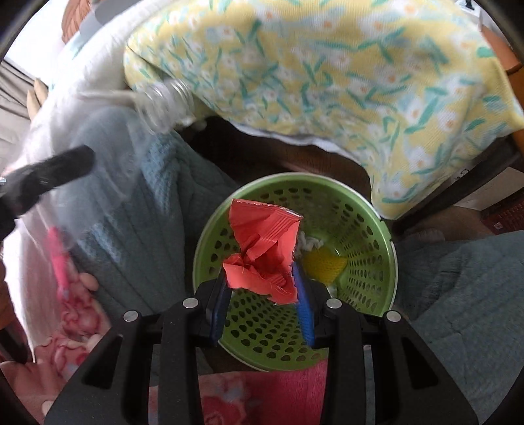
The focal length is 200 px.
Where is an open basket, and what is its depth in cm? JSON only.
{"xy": [370, 215], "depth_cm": 21.2}
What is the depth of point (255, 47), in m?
0.128
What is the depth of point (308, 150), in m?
0.392
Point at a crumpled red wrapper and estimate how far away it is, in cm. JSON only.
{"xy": [262, 248], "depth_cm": 10.8}
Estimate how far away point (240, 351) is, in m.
0.226
